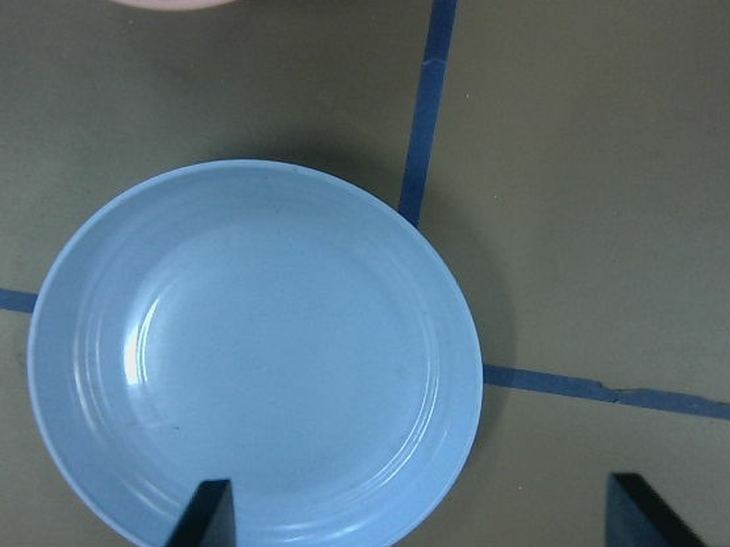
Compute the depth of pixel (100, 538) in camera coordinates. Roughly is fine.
about 32 centimetres
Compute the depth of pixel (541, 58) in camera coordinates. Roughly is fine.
about 25 centimetres
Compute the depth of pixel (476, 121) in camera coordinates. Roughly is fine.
about 26 centimetres
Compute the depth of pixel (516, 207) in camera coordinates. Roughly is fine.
about 27 centimetres
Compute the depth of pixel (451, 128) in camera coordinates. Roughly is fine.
about 26 centimetres
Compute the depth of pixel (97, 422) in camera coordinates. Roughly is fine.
about 29 centimetres
